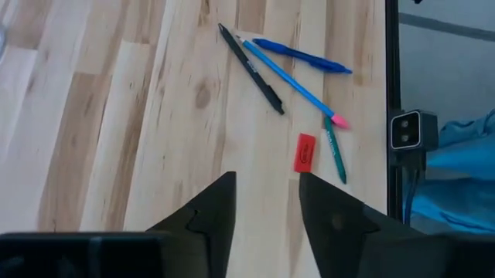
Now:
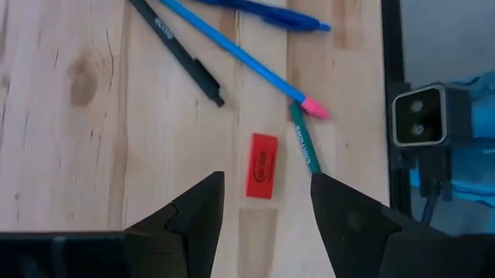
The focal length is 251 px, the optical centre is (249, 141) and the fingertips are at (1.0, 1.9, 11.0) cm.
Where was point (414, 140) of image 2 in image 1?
[402, 145]
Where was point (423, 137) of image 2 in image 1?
[407, 142]
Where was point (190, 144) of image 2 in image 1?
[262, 136]
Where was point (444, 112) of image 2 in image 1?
[419, 127]
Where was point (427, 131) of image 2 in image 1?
[410, 139]
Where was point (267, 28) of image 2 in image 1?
[311, 69]
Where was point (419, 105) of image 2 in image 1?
[406, 123]
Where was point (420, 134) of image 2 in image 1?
[406, 141]
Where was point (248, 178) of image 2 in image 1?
[296, 160]
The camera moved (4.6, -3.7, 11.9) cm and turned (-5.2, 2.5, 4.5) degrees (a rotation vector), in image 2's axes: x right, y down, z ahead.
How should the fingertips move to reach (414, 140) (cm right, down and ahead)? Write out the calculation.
In image 1: (402, 145)
Lens distortion: small
With the camera's turn undone = (402, 145) rotated by (5.2, -2.5, -4.5) degrees = (387, 111)
Disparity in y = 111 - 140 = -29 px
Pixels from centre = 111 - 141 = -30 px
Depth = (focal length * move down - pixels from centre * move ahead) / disparity = (251 * (-3.7) - (-30) * 11.9) / (-29) = (-928.7 - (-357)) / (-29) = -571.7 / (-29) = 19.7 cm
Right of the camera: about 13.1 cm
Down from the camera: about 0.0 cm
Offset = (right, down, depth) - fingertips = (13.1, 0.0, 19.7) - (1.0, 1.9, 11.0) = (12.1, -1.9, 8.7) cm
Between the fingers? no
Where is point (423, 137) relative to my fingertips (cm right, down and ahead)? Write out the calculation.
In image 1: (407, 142)
Lens distortion: small
With the camera's turn undone = (407, 142) rotated by (5.2, -2.5, -4.5) degrees = (392, 108)
Disparity in x = 392 - 423 = -31 px
Pixels from centre = 392 - 249 = 143 px
Depth = (focal length * move right - pixels from centre * move ahead) / disparity = (251 * 4.6 - 143 * 11.9) / (-31) = (1154.6 - 1701.7) / (-31) = -547.1 / (-31) = 17.6 cm
Right of the camera = (x - centre x) * depth / focal length = (423 - 249) * 17.6 / 251 = 12.2 cm
Down from the camera = (y - centre y) * depth / focal length = (137 - 141) * 17.6 / 251 = -0.3 cm
Offset = (right, down, depth) - fingertips = (12.2, -0.3, 17.6) - (1.0, 1.9, 11.0) = (11.2, -2.2, 6.6) cm
Between the fingers? no
